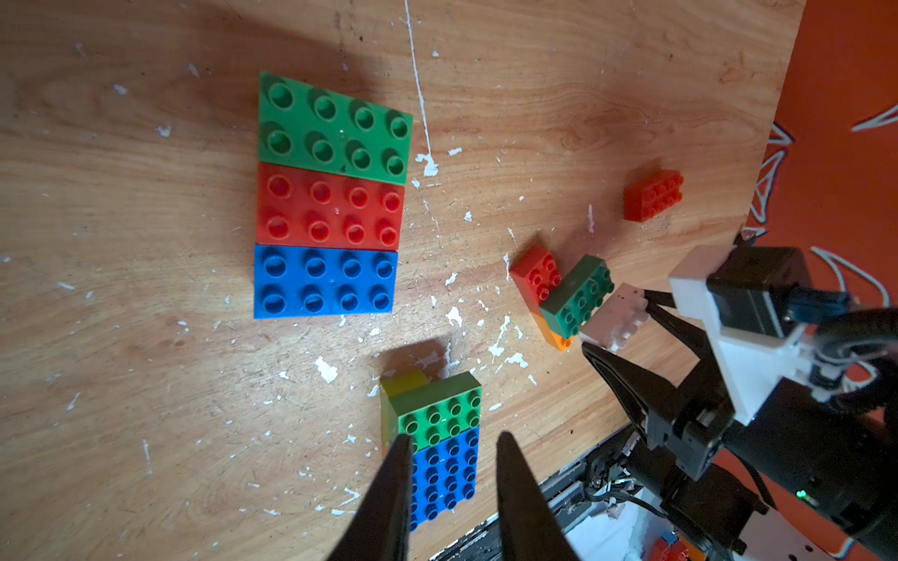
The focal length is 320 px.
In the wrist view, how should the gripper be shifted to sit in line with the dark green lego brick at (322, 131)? 0.056m left, then 0.078m up
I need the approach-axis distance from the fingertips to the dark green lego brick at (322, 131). around 0.083m
